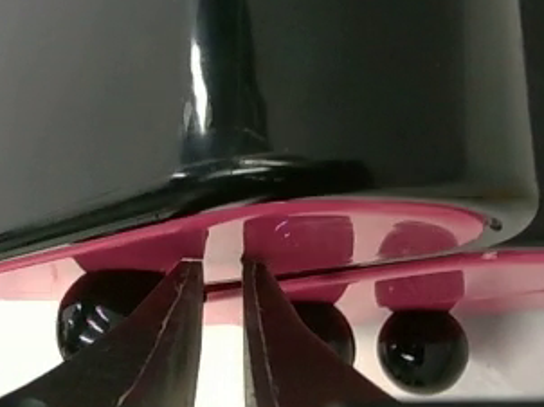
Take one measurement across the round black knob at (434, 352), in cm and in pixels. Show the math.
Physical size ≈ 2.9 cm
Edge pixels: (377, 352), (467, 352)
Size in pixels = 467 - 377 = 90 px
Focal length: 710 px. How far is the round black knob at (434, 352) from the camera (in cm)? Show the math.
Distance from the camera = focal length * physical size / size in pixels = 710 * 2.9 / 90 = 22.9 cm
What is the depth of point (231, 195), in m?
0.10
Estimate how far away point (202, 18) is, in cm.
10.2
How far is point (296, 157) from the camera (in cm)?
9.5
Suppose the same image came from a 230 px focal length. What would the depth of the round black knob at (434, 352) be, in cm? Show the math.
Distance from the camera = focal length * physical size / size in pixels = 230 * 2.9 / 90 = 7.4 cm
